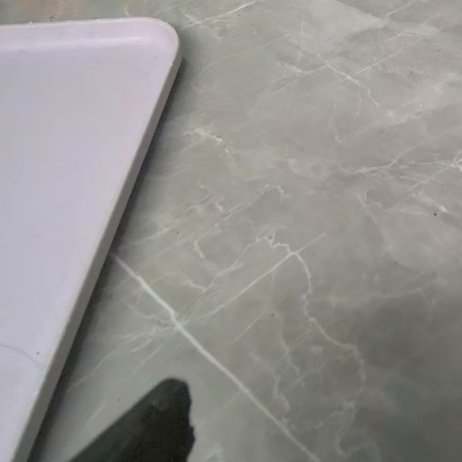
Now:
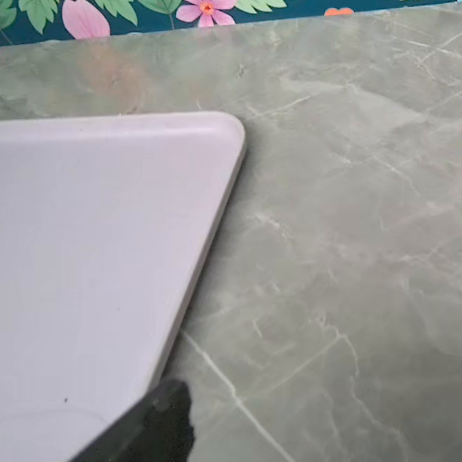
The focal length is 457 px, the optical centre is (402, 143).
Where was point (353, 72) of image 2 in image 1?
out of view
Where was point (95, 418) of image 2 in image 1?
[14, 353]
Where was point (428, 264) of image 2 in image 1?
[387, 176]
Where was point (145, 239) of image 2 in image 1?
[68, 160]
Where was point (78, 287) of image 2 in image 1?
out of view
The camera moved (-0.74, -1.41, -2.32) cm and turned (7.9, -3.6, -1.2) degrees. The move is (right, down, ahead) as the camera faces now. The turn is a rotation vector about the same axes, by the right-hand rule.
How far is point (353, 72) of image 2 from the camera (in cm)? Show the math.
In image 1: out of view, so can't triangulate
Depth ≈ 36.8 cm
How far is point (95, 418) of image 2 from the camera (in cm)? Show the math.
In image 1: (14, 353)
Lens distortion: small, but non-square pixels can throw off triangulation
Depth ≈ 18.9 cm
